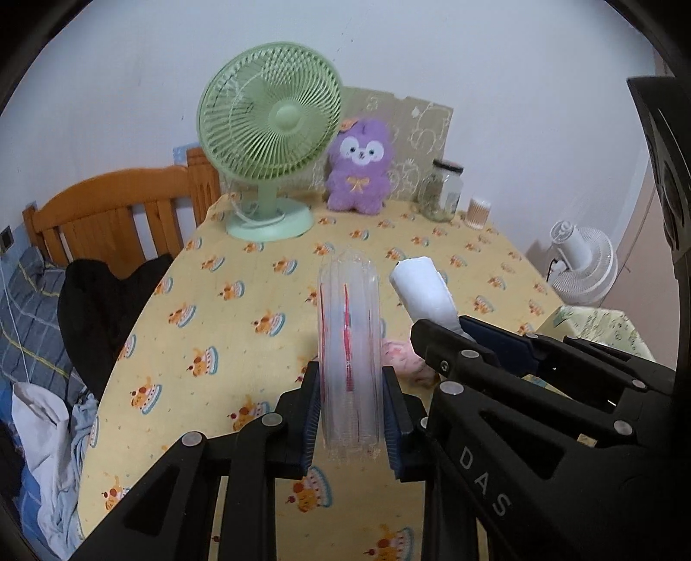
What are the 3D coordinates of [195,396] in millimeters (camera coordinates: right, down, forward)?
(-144, 90, 211)

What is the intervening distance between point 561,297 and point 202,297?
950 millimetres

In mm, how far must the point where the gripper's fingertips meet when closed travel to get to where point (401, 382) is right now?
139

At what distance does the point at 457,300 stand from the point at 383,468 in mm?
255

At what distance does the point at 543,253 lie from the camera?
79.5 cm

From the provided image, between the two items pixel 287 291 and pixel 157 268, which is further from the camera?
pixel 157 268

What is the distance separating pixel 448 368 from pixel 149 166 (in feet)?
2.533

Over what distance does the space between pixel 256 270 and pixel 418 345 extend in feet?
0.973

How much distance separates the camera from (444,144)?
0.551m

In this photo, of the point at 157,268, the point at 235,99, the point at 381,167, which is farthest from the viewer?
the point at 157,268

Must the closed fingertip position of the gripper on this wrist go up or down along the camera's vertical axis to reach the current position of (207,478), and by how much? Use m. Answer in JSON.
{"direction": "down", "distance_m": 0.018}

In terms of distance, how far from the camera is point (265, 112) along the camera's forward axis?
0.258 meters

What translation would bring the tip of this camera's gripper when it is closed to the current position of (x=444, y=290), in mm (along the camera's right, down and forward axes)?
(54, -41, 12)

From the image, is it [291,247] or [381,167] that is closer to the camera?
[291,247]

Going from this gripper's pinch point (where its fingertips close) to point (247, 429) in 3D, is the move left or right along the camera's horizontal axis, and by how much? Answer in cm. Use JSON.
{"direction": "left", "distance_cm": 3.1}

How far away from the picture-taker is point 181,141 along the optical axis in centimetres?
46.4

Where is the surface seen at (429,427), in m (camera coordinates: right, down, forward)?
(0.024, 0.037, 0.069)

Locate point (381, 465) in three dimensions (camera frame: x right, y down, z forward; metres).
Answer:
(0.027, 0.135, 0.187)

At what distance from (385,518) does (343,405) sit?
0.448 ft

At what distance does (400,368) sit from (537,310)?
0.293 m

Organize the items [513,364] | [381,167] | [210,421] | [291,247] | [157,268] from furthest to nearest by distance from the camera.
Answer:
[157,268] → [381,167] → [291,247] → [210,421] → [513,364]

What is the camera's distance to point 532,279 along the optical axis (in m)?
0.438

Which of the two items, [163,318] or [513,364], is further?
[163,318]

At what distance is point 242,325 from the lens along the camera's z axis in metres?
0.285

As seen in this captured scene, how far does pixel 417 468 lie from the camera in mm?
62

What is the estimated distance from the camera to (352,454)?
0.329 ft

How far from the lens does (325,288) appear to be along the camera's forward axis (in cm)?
12.9
